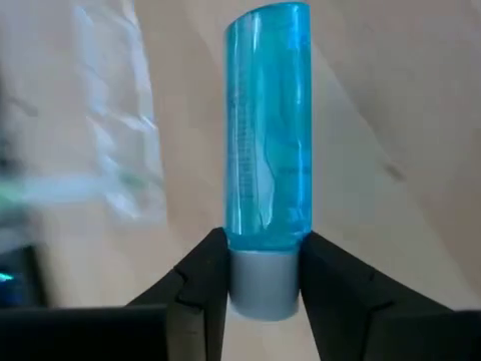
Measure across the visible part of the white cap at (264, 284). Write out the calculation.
Actual size ≈ 2.0 cm
Edges: (264, 252), (264, 320)
Apparent size = 320 − 252 = 68 px
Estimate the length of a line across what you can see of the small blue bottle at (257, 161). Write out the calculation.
Actual size ≈ 2.4 cm
Edges: (227, 161), (311, 161)
Apparent size = 311 − 227 = 84 px
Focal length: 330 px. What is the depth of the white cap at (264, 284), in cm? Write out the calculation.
Depth = focal length × actual size ÷ apparent size = 330 × 2.0 ÷ 68 = 9.7 cm
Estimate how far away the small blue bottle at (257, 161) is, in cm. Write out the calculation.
Depth = focal length × actual size ÷ apparent size = 330 × 2.4 ÷ 84 = 9.4 cm
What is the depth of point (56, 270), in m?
0.312
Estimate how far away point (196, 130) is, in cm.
19.1
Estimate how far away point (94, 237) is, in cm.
26.9
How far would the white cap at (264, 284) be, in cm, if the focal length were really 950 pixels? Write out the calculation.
Depth = focal length × actual size ÷ apparent size = 950 × 2.0 ÷ 68 = 27.9 cm
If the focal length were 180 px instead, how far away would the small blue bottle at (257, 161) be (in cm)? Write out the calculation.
Depth = focal length × actual size ÷ apparent size = 180 × 2.4 ÷ 84 = 5.1 cm
